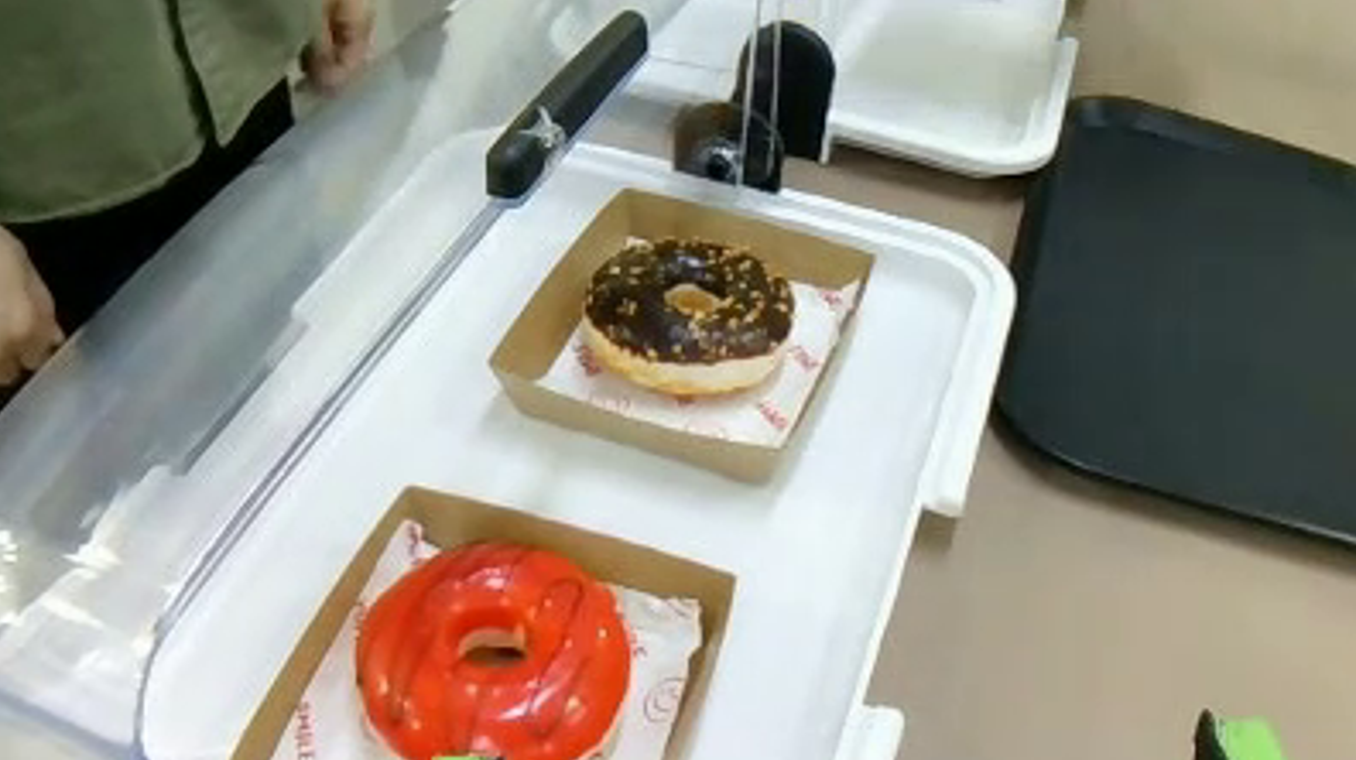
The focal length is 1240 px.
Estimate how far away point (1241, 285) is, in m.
0.697
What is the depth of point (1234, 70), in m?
0.891
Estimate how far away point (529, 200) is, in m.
0.625
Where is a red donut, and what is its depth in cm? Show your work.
Position in the image: (498, 645)
Opposite edges: (360, 633), (625, 687)
Apparent size = sqrt((625 - 360)**2 + (687 - 633)**2) = 270 px
Actual size ~ 9.5 cm
Depth = focal length * actual size / apparent size = 1240 * 9.5 / 270 = 43.6 cm
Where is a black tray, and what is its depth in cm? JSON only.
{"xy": [1244, 323], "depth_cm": 67.3}
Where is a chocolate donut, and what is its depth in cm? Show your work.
Position in the image: (686, 320)
Opposite edges: (587, 318), (792, 318)
Apparent size = 792 - 587 = 205 px
Actual size ~ 9.4 cm
Depth = focal length * actual size / apparent size = 1240 * 9.4 / 205 = 56.9 cm
